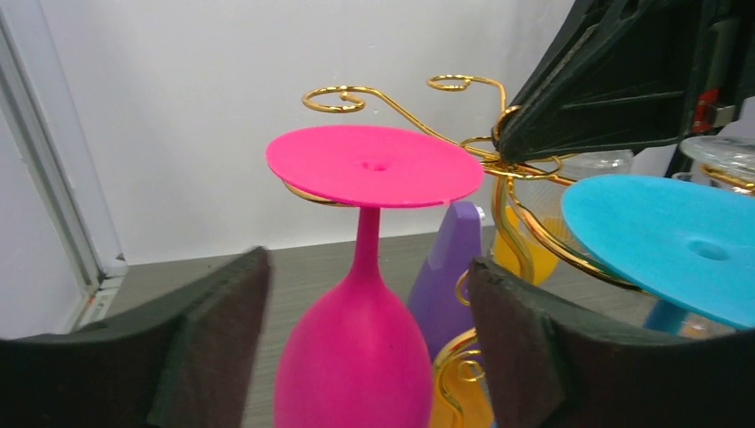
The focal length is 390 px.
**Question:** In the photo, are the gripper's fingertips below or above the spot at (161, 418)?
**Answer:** In the photo, the gripper's fingertips are above the spot at (161, 418).

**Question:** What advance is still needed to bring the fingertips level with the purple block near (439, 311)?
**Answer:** 0.117 m along the approach axis.

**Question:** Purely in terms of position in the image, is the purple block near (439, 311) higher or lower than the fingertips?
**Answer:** In the image, the purple block near (439, 311) appears lower than the fingertips.

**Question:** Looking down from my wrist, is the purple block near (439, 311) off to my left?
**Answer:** no

